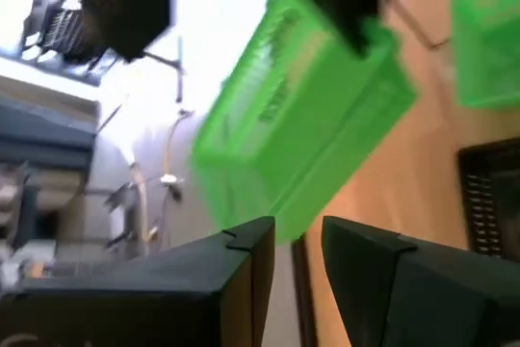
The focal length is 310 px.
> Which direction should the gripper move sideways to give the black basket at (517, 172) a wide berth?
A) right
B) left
B) left
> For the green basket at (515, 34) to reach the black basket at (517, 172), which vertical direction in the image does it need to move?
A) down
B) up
A) down
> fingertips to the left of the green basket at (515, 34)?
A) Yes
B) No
A) Yes
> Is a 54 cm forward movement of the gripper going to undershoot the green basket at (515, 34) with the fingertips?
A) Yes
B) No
B) No
